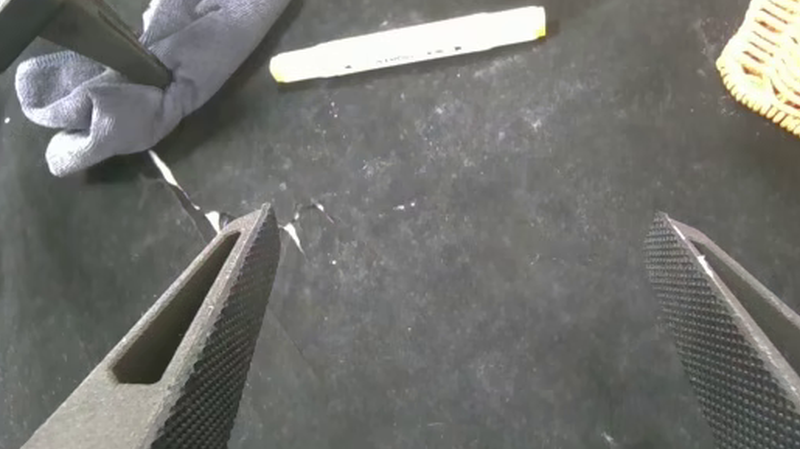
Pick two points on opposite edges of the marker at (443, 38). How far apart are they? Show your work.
Physical size ≈ 15.4 cm
Edge pixels: (270, 69), (545, 21)
Size in pixels = √((545 − 270)² + (69 − 21)²) = 279 px
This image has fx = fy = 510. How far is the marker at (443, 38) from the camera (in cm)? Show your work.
Depth = focal length × physical size / size in pixels = 510 × 15.4 / 279 = 28.2 cm
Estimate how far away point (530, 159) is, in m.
0.236
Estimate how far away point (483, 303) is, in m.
0.214
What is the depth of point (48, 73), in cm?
29.7
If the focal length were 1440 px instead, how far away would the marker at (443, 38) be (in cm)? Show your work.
Depth = focal length × physical size / size in pixels = 1440 × 15.4 / 279 = 79.5 cm
